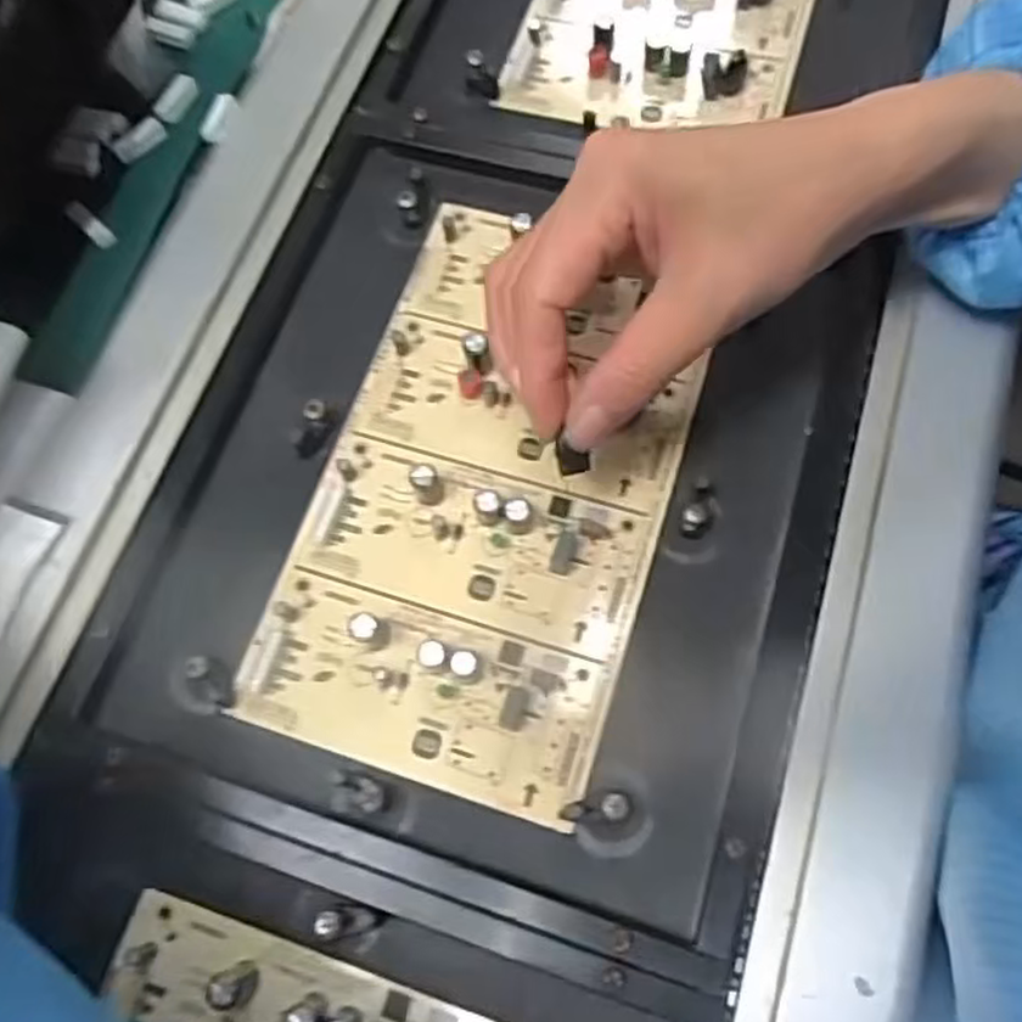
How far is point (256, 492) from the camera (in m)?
0.313
